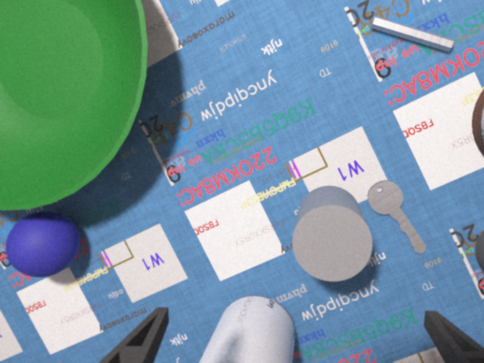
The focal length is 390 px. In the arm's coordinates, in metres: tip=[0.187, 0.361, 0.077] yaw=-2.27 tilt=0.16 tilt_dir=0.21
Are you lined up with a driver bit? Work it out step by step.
Driver bit: at (412, 33)
Where the gripper would land: (303, 248)
Error right in the image: about 0.060 m
Error up in the image: about 0.117 m
Image right, in the arm's axes = (cos(yaw), sin(yaw)) = (cos(-2.27), sin(-2.27)) = (-0.644, -0.765)
Image up, in the arm's axes = (-sin(yaw), cos(yaw)) = (0.765, -0.644)
Move = error right * image right + error up * image up = 0.060 * (-0.644, -0.765) + 0.117 * (0.765, -0.644) = (0.051, -0.121) m
Goal = tip + move = (0.187, 0.361) + (0.051, -0.121) = (0.238, 0.240) m
Length of the move = sqrt(0.051^2 + (-0.121)^2) = 0.131 m
Lined up (within 0.02 m)? 0.131 >= 0.02, so no
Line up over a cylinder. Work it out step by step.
Cylinder: at (331, 234)
Where the gripper would land: (303, 248)
Error right in the image: about 0.014 m
Error up in the image: about 0.008 m
Image right, in the arm's axes = (cos(yaw), sin(yaw)) = (cos(-2.27), sin(-2.27)) = (-0.644, -0.765)
Image up, in the arm's axes = (-sin(yaw), cos(yaw)) = (0.765, -0.644)
Move = error right * image right + error up * image up = 0.014 * (-0.644, -0.765) + 0.008 * (0.765, -0.644) = (-0.003, -0.016) m
Goal = tip + move = (0.187, 0.361) + (-0.003, -0.016) = (0.184, 0.345) m
Length of the move = sqrt((-0.003)^2 + (-0.016)^2) = 0.016 m
Lined up before moving (within 0.02 m)? 0.016 < 0.02, so yes
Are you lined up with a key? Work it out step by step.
Key: at (392, 207)
Where the gripper would land: (303, 248)
Error right in the image: about 0.053 m
Error up in the image: about 0.011 m
Image right, in the arm's axes = (cos(yaw), sin(yaw)) = (cos(-2.27), sin(-2.27)) = (-0.644, -0.765)
Image up, in the arm's axes = (-sin(yaw), cos(yaw)) = (0.765, -0.644)
Move = error right * image right + error up * image up = 0.053 * (-0.644, -0.765) + 0.011 * (0.765, -0.644) = (-0.026, -0.048) m
Goal = tip + move = (0.187, 0.361) + (-0.026, -0.048) = (0.161, 0.313) m
Length of the move = sqrt((-0.026)^2 + (-0.048)^2) = 0.055 m
Lined up (within 0.02 m)? 0.055 >= 0.02, so no
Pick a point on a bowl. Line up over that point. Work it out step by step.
Bowl: at (66, 79)
Where the gripper would land: (303, 248)
Error right in the image: about -0.166 m
Error up in the image: about 0.093 m
Image right, in the arm's axes = (cos(yaw), sin(yaw)) = (cos(-2.27), sin(-2.27)) = (-0.644, -0.765)
Image up, in the arm's axes = (-sin(yaw), cos(yaw)) = (0.765, -0.644)
Move = error right * image right + error up * image up = -0.166 * (-0.644, -0.765) + 0.093 * (0.765, -0.644) = (0.178, 0.067) m
Goal = tip + move = (0.187, 0.361) + (0.178, 0.067) = (0.365, 0.428) m
Length of the move = sqrt(0.178^2 + 0.067^2) = 0.190 m
Lined up before moving (within 0.02 m)? 0.190 >= 0.02, so no
